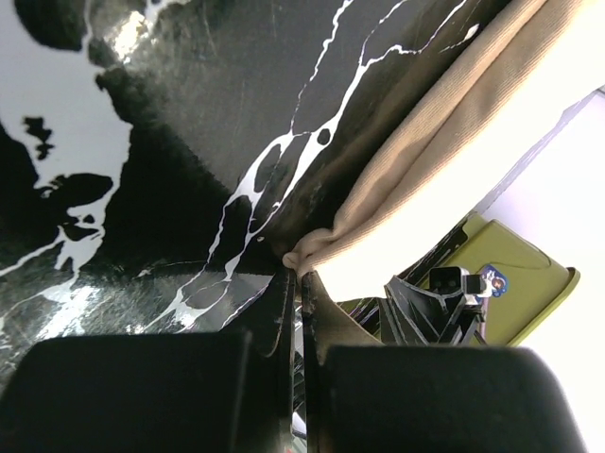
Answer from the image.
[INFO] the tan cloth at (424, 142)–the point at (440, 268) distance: 36 cm.
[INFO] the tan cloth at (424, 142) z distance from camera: 13 cm.
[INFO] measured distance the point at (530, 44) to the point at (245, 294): 13 cm.
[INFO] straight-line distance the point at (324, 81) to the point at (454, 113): 6 cm.
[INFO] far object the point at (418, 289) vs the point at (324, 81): The point at (418, 289).
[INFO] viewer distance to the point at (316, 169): 11 cm.
